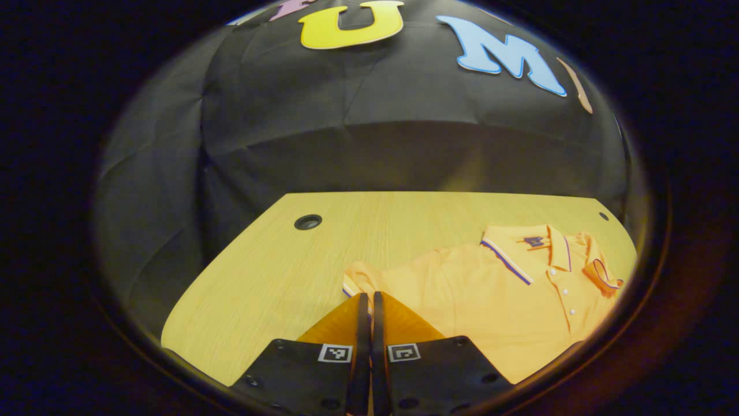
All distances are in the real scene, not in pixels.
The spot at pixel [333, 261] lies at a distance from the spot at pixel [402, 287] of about 0.105 metres.
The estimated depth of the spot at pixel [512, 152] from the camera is 0.333 metres.
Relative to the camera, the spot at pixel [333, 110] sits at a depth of 0.374 metres.
